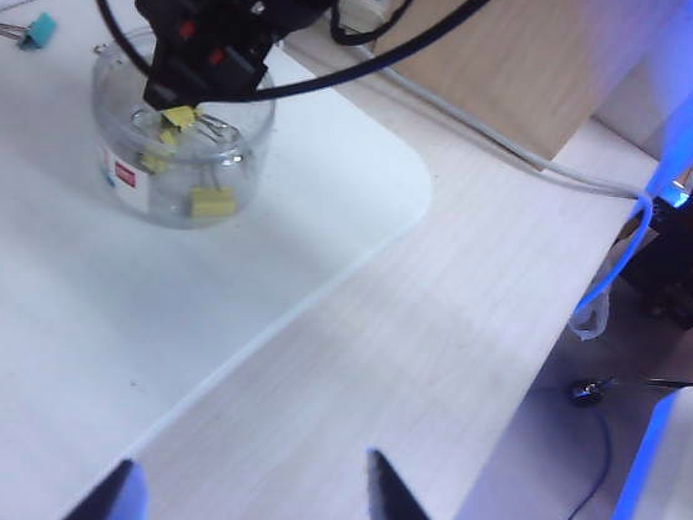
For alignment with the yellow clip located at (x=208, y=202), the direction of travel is left.
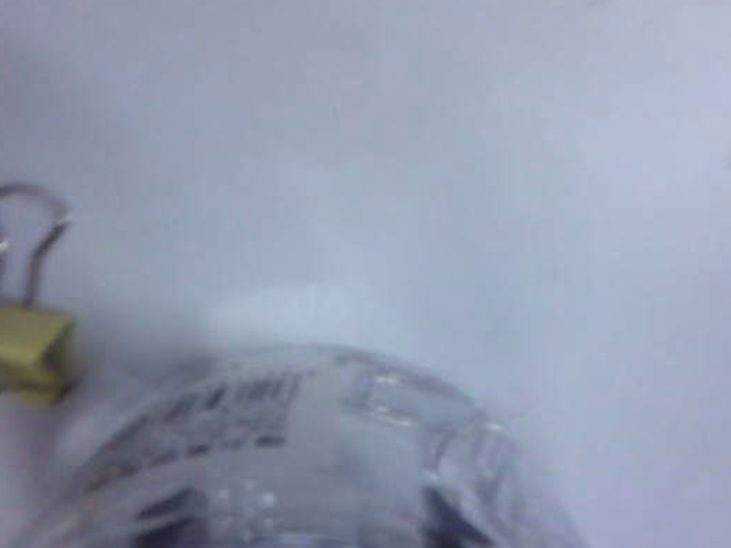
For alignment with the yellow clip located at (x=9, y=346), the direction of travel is left.
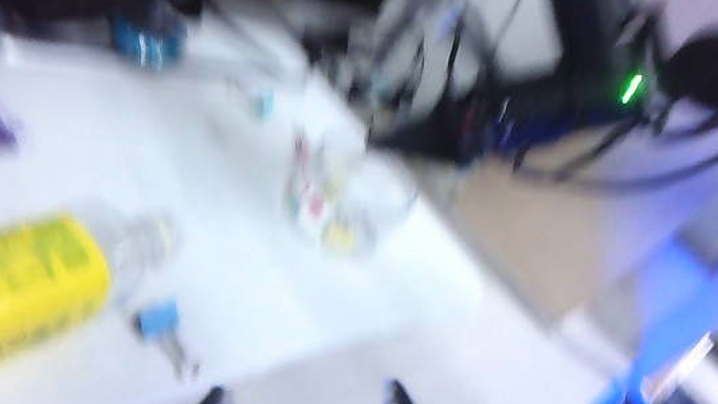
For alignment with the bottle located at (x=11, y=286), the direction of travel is left.
